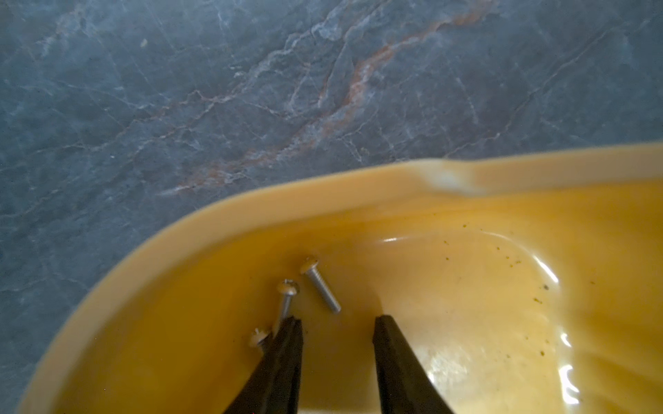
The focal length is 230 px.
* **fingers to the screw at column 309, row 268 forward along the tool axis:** 1.1 centimeters
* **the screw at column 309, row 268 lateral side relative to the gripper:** left
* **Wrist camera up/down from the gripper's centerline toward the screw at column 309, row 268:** up
